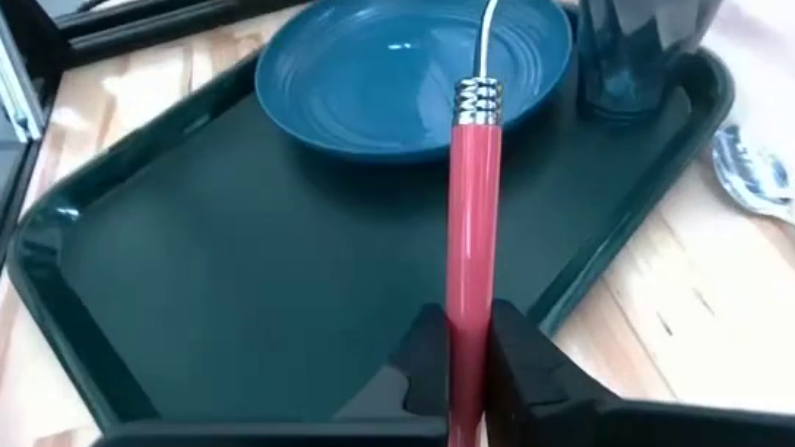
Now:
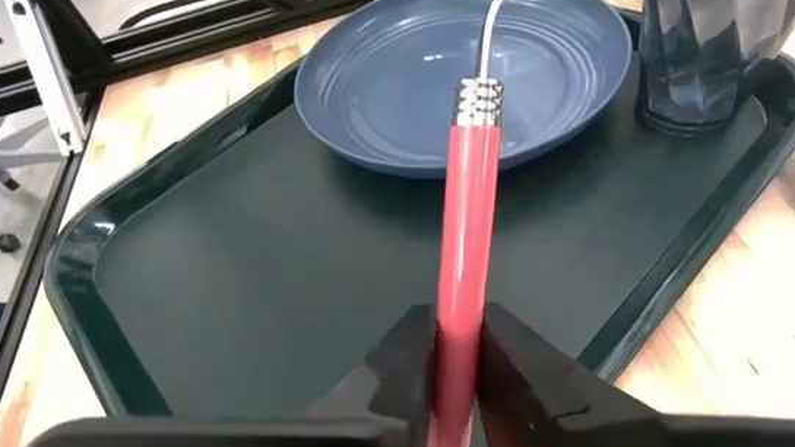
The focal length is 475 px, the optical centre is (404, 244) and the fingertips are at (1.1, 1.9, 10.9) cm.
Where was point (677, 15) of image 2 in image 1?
[605, 13]
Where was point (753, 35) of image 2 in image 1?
[671, 33]
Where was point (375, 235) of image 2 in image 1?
[335, 221]
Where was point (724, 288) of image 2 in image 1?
[645, 260]
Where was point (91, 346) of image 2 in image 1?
[59, 330]
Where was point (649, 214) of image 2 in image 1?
[585, 194]
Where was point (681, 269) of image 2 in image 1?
[610, 242]
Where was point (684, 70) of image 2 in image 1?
[616, 64]
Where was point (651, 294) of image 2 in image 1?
[583, 264]
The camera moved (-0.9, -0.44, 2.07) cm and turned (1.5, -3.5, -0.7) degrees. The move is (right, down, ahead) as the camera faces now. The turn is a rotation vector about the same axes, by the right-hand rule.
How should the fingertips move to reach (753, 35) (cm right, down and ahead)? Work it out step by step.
Match in image 1: (671, 33)
Lens distortion: small
Without the rotation = (671, 33) rotated by (-1.5, 3.5, 0.7) degrees = (710, 44)
Disparity in x = 710 - 753 = -43 px
Pixels from centre = 710 - 404 = 306 px
Depth = (focal length * move right - pixels from centre * move ahead) / disparity = (475 * (-0.9) - 306 * 2.07) / (-43) = (-427.5 - 633.42) / (-43) = -1060.92 / (-43) = 24.7 cm
Right of the camera: about 18.4 cm
Down from the camera: about -11.0 cm
From the fingertips = (right, down, depth) - fingertips = (18.4, -11.0, 24.7) - (1.1, 1.9, 10.9) = (17.3, -12.9, 13.8) cm
Between the fingers? no
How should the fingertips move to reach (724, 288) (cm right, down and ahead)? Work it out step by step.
Match in image 1: (645, 260)
Lens distortion: small
Without the rotation = (645, 260) rotated by (-1.5, 3.5, 0.7) degrees = (683, 276)
Disparity in x = 683 - 724 = -41 px
Pixels from centre = 683 - 404 = 279 px
Depth = (focal length * move right - pixels from centre * move ahead) / disparity = (475 * (-0.9) - 279 * 2.07) / (-41) = (-427.5 - 577.53) / (-41) = -1005.03 / (-41) = 24.5 cm
Right of the camera: about 16.7 cm
Down from the camera: about 2.3 cm
From the fingertips = (right, down, depth) - fingertips = (16.7, 2.3, 24.5) - (1.1, 1.9, 10.9) = (15.6, 0.4, 13.6) cm
Between the fingers? no
